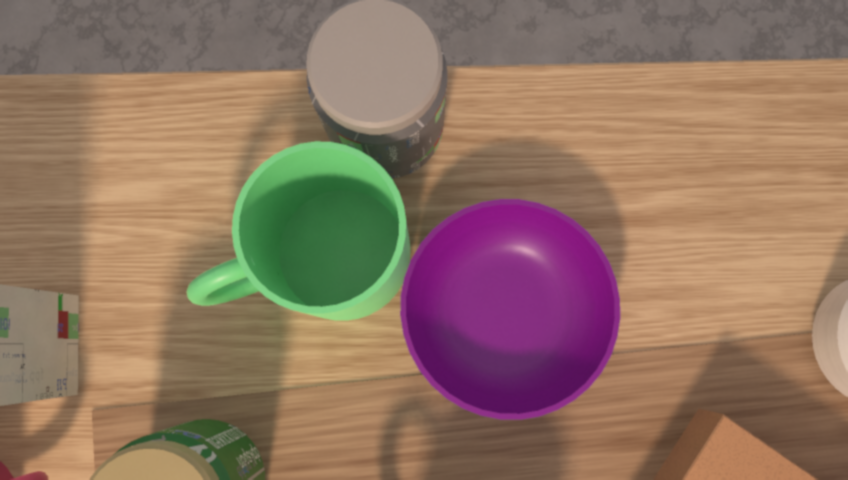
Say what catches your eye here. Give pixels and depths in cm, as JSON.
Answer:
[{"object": "jar", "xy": [379, 82], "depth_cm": 35.3}, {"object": "bowl", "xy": [510, 309], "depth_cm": 43.9}]

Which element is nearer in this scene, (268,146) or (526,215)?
(526,215)

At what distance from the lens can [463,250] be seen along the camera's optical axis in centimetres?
43.7

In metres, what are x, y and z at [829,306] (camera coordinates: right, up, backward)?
(0.222, -0.036, -0.427)

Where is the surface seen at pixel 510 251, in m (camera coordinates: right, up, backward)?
(0.049, -0.007, -0.442)

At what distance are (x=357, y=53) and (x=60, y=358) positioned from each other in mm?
232

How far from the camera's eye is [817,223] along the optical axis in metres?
0.450

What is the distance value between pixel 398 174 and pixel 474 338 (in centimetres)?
10.2

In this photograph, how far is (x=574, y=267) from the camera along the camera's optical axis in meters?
0.431

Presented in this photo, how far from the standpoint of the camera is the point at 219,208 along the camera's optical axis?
452 millimetres

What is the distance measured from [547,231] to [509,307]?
48 millimetres

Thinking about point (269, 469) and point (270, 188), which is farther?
point (269, 469)

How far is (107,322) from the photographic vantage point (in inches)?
17.47

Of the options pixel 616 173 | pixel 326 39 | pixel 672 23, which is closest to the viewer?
pixel 326 39

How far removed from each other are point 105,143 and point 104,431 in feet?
0.543

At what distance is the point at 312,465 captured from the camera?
431mm

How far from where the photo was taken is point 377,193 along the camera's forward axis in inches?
16.63

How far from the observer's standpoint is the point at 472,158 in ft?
1.496
